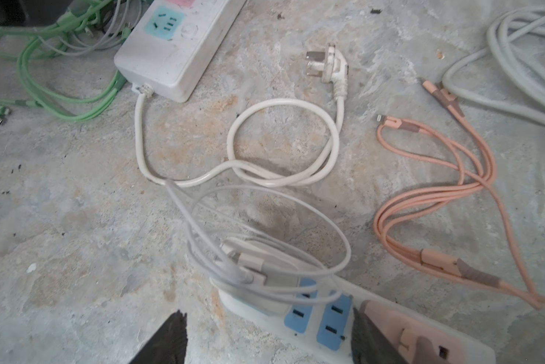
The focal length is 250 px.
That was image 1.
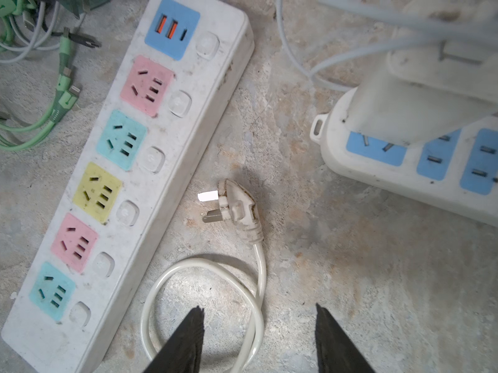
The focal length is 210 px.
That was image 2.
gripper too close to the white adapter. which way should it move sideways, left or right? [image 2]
Left
